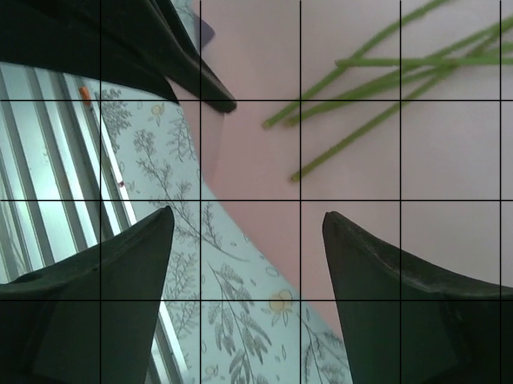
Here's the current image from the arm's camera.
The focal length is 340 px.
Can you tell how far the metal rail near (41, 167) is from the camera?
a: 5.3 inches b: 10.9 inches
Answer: b: 10.9 inches
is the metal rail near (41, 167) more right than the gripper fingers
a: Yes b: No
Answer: b: No
